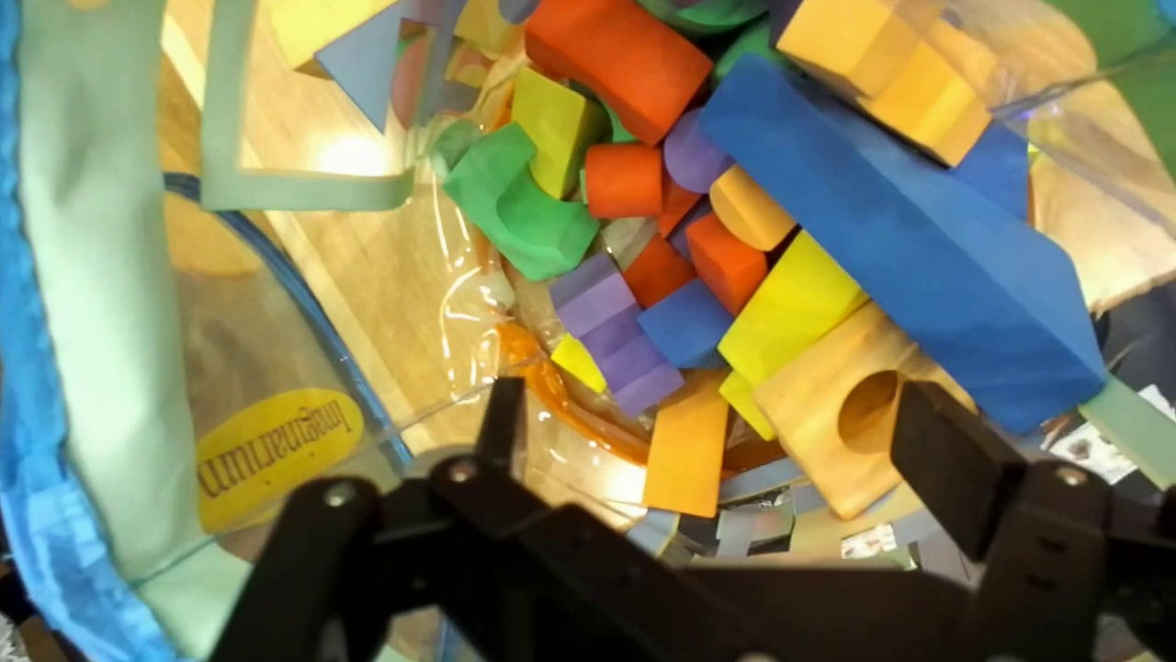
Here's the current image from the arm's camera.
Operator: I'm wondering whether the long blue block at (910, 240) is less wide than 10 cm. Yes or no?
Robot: Yes.
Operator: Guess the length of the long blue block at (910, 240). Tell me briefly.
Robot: 17 cm or so.
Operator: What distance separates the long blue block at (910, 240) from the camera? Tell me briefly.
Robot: It's 23 cm away.
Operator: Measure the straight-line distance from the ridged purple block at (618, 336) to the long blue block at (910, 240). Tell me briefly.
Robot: I'd say 15 cm.
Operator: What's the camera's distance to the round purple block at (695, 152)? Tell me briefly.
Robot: Close to 29 cm.
